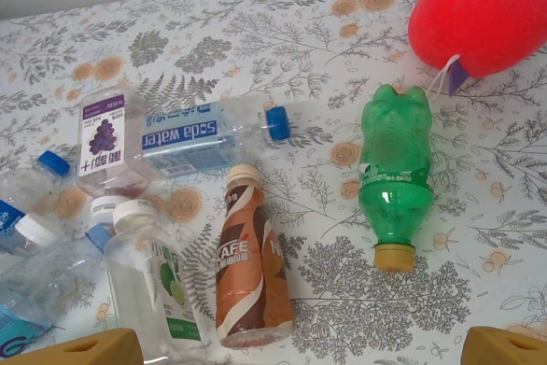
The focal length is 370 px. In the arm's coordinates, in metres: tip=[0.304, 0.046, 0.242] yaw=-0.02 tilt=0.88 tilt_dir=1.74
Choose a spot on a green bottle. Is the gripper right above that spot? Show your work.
Green bottle: pixel (397, 171)
Going straight down, the gripper lands at: (362, 360)
Gap right in the picture ≈ 0.039 m
Gap up in the picture ≈ 0.135 m
Picture right, in the arm's axes = (cos(yaw), sin(yaw)) = (cos(-0.02), sin(-0.02)) = (1.000, -0.020)
Picture up, in the arm's axes = (-sin(yaw), cos(yaw)) = (0.020, 1.000)
Move = gap right × picture right + gap up × picture up = 0.039 × (1.000, -0.020) + 0.135 × (0.020, 1.000) = (0.042, 0.134) m
Goal = tip + move = (0.304, 0.046) + (0.042, 0.134) = (0.346, 0.180) m
Length of the move = √(0.042² + 0.134²) = 0.140 m
Lined up (within 0.02 m)? 0.140 ≥ 0.02, so no
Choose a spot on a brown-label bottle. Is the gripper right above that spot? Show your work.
Brown-label bottle: pixel (250, 270)
Going straight down, the gripper lands at: (362, 360)
Gap right in the picture ≈ -0.077 m
Gap up in the picture ≈ 0.063 m
Picture right, in the arm's axes = (cos(yaw), sin(yaw)) = (cos(-0.02), sin(-0.02)) = (1.000, -0.020)
Picture up, in the arm's axes = (-sin(yaw), cos(yaw)) = (0.020, 1.000)
Move = gap right × picture right + gap up × picture up = -0.077 × (1.000, -0.020) + 0.063 × (0.020, 1.000) = (-0.076, 0.065) m
Goal = tip + move = (0.304, 0.046) + (-0.076, 0.065) = (0.228, 0.111) m
Length of the move = √((-0.076)² + 0.065²) = 0.100 m
Lined up (within 0.02 m)? 0.100 ≥ 0.02, so no
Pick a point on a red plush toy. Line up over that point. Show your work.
Red plush toy: pixel (485, 27)
Going straight down, the gripper lands at: (362, 360)
Gap right in the picture ≈ 0.121 m
Gap up in the picture ≈ 0.246 m
Picture right, in the arm's axes = (cos(yaw), sin(yaw)) = (cos(-0.02), sin(-0.02)) = (1.000, -0.020)
Picture up, in the arm's axes = (-sin(yaw), cos(yaw)) = (0.020, 1.000)
Move = gap right × picture right + gap up × picture up = 0.121 × (1.000, -0.020) + 0.246 × (0.020, 1.000) = (0.126, 0.244) m
Goal = tip + move = (0.304, 0.046) + (0.126, 0.244) = (0.430, 0.290) m
Length of the move = √(0.126² + 0.244²) = 0.275 m
Lined up to begin with (within 0.02 m)? 0.275 ≥ 0.02, so no
